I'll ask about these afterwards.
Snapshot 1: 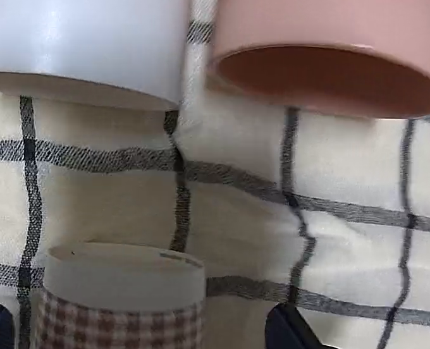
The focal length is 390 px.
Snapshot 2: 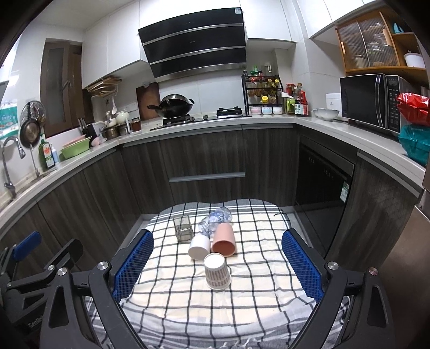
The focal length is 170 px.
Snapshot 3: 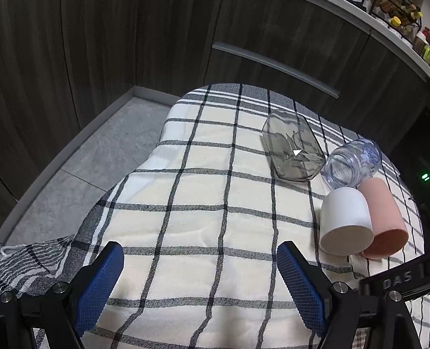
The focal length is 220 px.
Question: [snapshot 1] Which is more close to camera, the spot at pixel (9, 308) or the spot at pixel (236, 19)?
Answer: The spot at pixel (236, 19) is closer.

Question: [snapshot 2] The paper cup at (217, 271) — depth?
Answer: It's about 35.9 centimeters away.

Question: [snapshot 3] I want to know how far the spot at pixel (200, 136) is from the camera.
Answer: It's roughly 30.3 centimeters from the lens.

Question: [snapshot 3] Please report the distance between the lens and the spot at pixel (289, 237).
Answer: Close to 23.0 centimeters.

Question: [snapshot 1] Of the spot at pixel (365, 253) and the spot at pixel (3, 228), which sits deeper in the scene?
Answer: The spot at pixel (365, 253), it's more distant.

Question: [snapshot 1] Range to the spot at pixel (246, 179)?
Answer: 14.7 centimeters or so.

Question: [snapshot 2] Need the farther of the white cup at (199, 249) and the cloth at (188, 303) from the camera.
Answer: The white cup, it's more distant.

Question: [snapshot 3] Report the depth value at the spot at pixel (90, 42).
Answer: 58.7 centimeters from the camera.

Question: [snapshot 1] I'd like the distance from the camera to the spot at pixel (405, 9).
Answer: I'd estimate 7.7 centimeters.

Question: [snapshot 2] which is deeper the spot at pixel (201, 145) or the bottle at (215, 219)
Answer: The farther one is the spot at pixel (201, 145).

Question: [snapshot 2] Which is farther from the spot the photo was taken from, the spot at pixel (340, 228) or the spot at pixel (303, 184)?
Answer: The spot at pixel (303, 184) is deeper.

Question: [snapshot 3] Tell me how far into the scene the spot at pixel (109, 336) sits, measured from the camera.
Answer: Roughly 12.3 centimeters from the viewpoint.

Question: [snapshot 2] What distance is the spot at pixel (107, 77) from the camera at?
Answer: Roughly 108.9 centimeters from the viewpoint.

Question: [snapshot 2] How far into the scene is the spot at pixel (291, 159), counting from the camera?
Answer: It's 111.9 centimeters away.

